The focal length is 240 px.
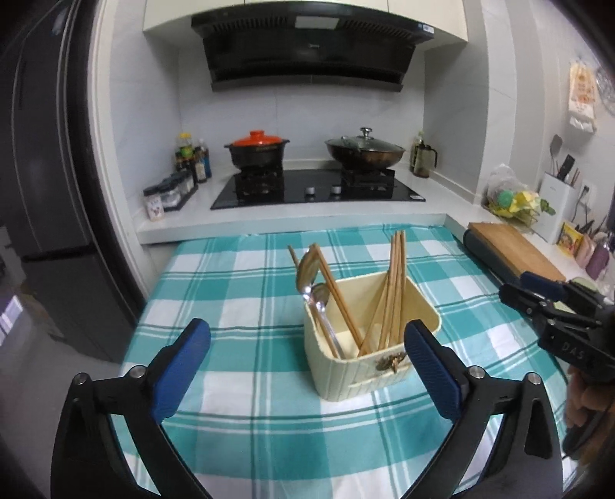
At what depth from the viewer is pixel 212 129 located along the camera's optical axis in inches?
37.93

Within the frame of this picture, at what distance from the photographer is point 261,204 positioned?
722mm

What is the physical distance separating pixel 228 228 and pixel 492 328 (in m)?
0.707

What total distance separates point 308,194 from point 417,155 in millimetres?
680

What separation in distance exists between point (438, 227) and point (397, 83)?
72.1 centimetres

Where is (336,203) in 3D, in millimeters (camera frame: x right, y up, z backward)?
(97, 157, -725)

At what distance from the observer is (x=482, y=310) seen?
40.2 centimetres

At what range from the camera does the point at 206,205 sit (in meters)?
0.748

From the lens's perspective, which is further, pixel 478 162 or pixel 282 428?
pixel 478 162

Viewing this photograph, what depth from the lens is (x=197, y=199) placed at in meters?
0.801

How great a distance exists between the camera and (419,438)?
221mm

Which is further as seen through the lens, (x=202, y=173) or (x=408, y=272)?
(x=202, y=173)

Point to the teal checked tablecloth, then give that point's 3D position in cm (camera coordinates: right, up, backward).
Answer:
[238, 292], at (-13.9, -8.0, -47.9)

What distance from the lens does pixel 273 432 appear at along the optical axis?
24.7cm

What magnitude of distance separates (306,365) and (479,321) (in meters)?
0.363

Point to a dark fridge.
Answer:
(46, 192)

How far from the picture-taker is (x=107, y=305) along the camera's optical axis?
675 mm

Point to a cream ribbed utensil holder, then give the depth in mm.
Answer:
[365, 369], 237 mm

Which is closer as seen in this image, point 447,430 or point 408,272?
point 447,430

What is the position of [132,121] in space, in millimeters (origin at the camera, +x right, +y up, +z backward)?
(-557, 427, -522)
